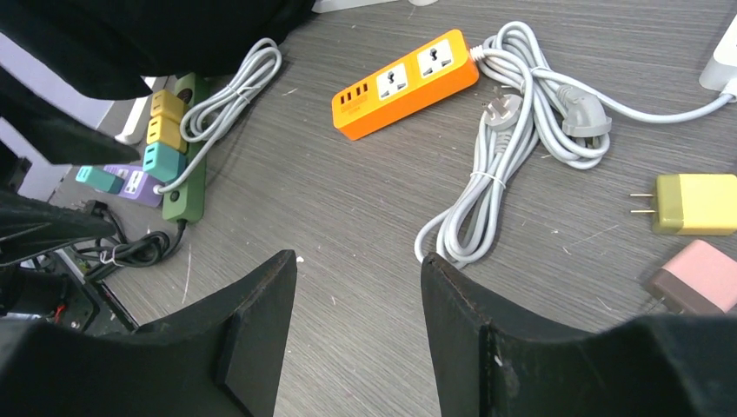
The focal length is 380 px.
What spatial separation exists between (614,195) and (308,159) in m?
0.318

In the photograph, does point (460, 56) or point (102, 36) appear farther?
point (102, 36)

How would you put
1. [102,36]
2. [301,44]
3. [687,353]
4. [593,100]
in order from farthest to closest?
1. [301,44]
2. [102,36]
3. [593,100]
4. [687,353]

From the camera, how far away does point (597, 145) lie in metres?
0.301

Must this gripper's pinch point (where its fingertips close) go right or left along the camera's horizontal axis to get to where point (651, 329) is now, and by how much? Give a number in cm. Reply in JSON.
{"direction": "right", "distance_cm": 2.9}

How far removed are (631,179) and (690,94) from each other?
86 mm

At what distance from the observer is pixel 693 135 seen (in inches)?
11.60

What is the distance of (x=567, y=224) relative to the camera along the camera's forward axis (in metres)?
0.313

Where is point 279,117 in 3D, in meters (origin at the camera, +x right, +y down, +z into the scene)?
(-0.114, -0.129, 0.508)

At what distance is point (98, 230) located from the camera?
0.898 ft

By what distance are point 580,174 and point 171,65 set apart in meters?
0.506

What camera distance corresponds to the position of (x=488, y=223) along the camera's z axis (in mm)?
326

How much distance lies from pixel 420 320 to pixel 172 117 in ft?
1.394

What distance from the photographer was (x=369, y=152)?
1.393ft

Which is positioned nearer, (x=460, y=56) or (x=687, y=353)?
(x=687, y=353)

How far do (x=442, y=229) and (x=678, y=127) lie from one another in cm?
20.6

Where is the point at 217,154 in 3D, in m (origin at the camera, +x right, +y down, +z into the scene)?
(-0.211, -0.085, 0.540)

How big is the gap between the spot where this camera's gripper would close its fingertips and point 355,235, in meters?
0.248

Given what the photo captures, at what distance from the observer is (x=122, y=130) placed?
67.6 cm

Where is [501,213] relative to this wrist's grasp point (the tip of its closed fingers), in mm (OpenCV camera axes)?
(128, -18, 190)

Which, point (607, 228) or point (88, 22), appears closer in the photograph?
point (607, 228)

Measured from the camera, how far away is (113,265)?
0.540 meters

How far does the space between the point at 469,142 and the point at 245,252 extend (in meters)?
0.287

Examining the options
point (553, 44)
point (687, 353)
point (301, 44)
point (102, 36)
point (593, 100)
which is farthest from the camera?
point (301, 44)

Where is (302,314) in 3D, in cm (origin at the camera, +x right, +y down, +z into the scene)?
(-6.4, 10.6, 39.3)

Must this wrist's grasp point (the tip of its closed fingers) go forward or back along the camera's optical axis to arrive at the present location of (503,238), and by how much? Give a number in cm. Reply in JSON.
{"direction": "forward", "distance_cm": 18.2}

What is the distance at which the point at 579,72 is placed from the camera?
35.1 centimetres
